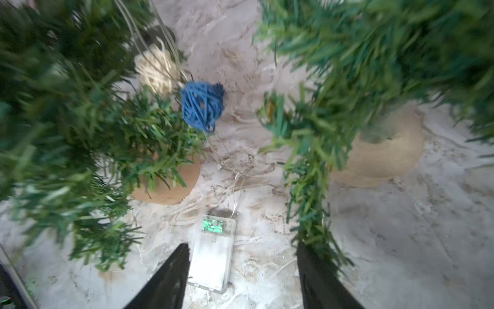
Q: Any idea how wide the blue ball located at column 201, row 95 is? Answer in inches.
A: 1 inch
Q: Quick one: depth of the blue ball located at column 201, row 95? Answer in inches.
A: 4 inches
